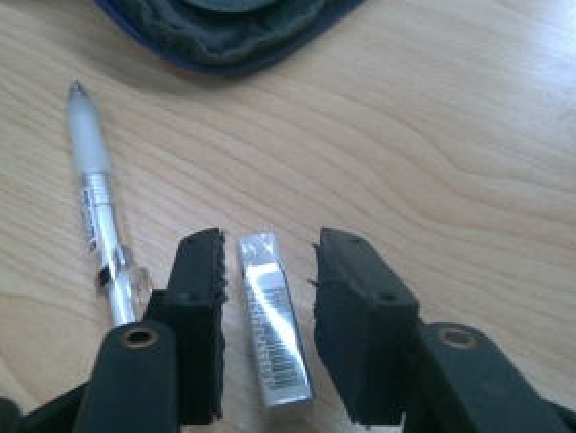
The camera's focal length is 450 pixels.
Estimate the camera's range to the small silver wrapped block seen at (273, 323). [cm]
10.1 cm
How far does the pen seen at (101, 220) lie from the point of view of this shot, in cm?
13.0 cm
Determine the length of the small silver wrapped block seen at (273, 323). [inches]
1.5 in
